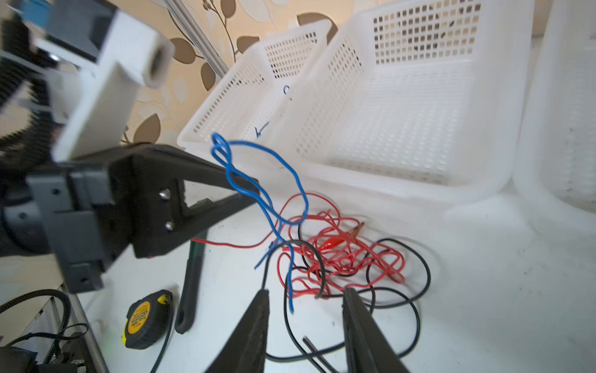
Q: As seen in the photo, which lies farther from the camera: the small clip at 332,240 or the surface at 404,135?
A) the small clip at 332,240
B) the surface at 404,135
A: B
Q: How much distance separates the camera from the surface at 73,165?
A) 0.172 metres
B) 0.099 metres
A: B
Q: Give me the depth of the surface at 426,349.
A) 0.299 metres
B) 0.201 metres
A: B
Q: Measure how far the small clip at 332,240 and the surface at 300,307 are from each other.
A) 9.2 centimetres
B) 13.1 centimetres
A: A
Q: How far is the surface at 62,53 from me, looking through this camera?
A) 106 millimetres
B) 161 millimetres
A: A
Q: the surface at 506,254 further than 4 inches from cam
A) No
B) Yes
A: B
